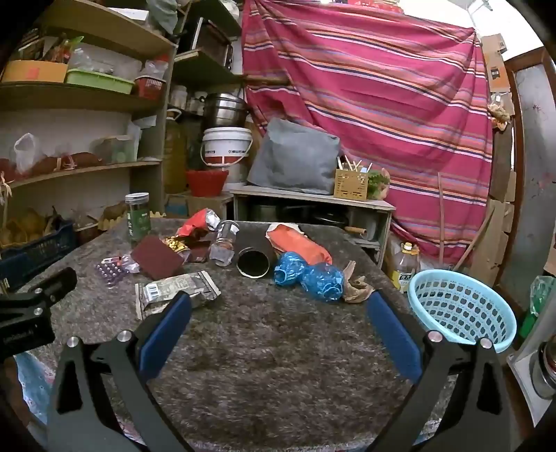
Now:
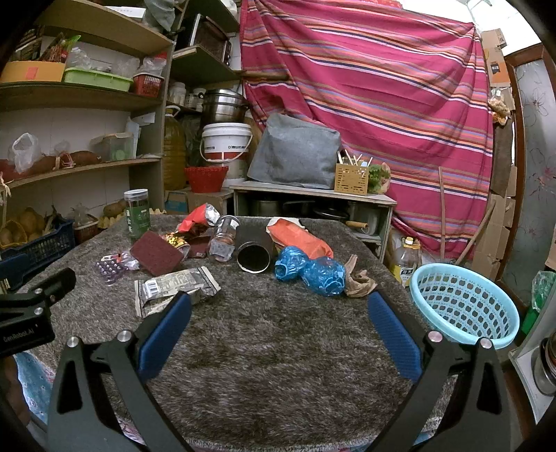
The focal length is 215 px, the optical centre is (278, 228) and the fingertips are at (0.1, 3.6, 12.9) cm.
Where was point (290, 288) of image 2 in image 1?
[289, 293]
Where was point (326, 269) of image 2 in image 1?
[324, 275]
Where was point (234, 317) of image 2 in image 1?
[233, 321]
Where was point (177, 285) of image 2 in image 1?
[177, 289]
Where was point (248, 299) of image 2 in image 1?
[248, 304]
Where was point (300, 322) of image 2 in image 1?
[298, 327]
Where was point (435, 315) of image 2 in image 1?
[432, 321]
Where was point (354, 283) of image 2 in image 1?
[352, 289]
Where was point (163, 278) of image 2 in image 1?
[163, 282]
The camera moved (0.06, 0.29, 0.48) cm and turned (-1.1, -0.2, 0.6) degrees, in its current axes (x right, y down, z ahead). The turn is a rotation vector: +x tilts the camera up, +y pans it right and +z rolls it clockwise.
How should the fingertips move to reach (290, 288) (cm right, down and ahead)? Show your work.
In image 1: (289, 293)
Lens distortion: small
Without the rotation = (289, 293) rotated by (1.1, 0.2, -0.6) degrees = (290, 288)
Parallax in x = 290 - 290 = 0 px, too small to triangulate
Estimated depth ≈ 31.3 cm
Right of the camera ≈ 1.8 cm
Down from the camera ≈ 9.0 cm
Offset = (right, down, depth) - fingertips = (1.8, 9.0, 31.3) - (0.1, 3.6, 12.9) = (1.7, 5.4, 18.4) cm
If I closed now, would that point be between the fingertips? no
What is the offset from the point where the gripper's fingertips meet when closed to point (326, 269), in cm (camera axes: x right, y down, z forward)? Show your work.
In image 1: (324, 275)
Lens distortion: small
Without the rotation = (324, 275) rotated by (1.1, 0.2, -0.6) degrees = (325, 270)
Parallax in x = 325 - 326 = -1 px, too small to triangulate
Estimated depth ≈ 28.8 cm
Right of the camera ≈ 6.5 cm
Down from the camera ≈ 5.8 cm
Offset = (right, down, depth) - fingertips = (6.5, 5.8, 28.8) - (0.1, 3.6, 12.9) = (6.4, 2.2, 15.9) cm
If I closed now, would that point be between the fingertips? no
